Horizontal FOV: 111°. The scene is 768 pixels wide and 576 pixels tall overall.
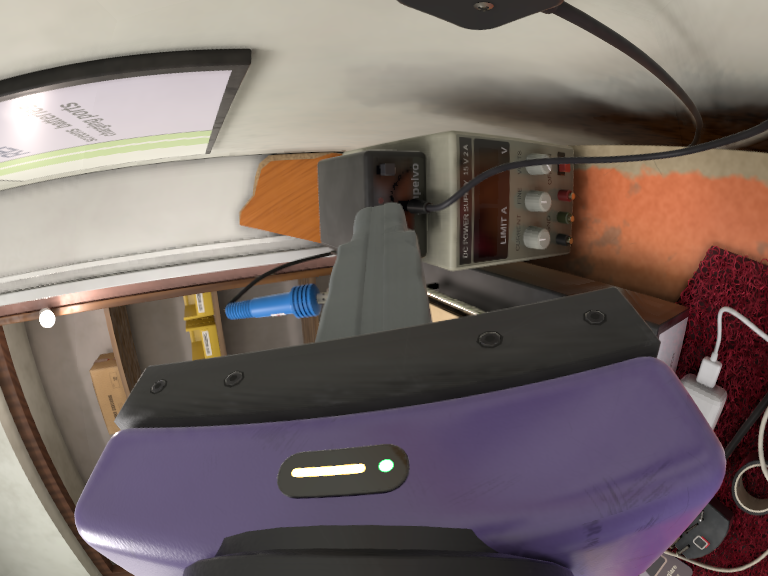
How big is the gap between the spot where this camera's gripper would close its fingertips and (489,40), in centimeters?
15.1

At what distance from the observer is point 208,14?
0.15 metres

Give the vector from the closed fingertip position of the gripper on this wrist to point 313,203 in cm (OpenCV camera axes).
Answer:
(-19.4, -20.5, 87.8)

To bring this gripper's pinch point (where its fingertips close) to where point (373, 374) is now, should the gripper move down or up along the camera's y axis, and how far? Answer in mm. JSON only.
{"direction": "down", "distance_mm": 43}

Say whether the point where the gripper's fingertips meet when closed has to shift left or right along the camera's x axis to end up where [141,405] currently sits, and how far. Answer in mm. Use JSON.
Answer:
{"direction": "left", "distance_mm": 53}

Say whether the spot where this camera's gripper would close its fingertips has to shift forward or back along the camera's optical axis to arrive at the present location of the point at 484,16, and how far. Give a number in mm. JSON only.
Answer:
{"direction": "back", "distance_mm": 97}

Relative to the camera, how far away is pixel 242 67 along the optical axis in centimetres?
22.0

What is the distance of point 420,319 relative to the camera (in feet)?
0.32

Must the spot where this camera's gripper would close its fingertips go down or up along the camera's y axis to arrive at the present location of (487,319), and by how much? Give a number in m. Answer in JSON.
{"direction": "down", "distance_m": 0.034}

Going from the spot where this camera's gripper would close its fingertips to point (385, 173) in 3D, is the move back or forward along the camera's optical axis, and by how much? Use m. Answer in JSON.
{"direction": "forward", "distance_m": 0.068}

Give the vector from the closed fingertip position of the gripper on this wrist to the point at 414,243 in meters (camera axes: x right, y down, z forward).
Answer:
(0.011, 0.013, -0.049)

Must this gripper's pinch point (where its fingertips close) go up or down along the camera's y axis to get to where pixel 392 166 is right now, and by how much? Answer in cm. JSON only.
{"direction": "up", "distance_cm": 5.3}

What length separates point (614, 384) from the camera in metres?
0.05

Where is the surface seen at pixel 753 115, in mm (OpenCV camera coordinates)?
(377, -176, 249)

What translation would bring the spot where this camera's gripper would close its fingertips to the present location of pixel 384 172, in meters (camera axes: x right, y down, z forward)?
(0.000, -0.048, 0.069)

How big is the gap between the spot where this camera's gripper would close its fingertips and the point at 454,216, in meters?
0.09

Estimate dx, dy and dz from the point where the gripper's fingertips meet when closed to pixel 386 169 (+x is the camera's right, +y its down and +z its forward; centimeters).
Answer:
(0.2, -5.0, 6.8)
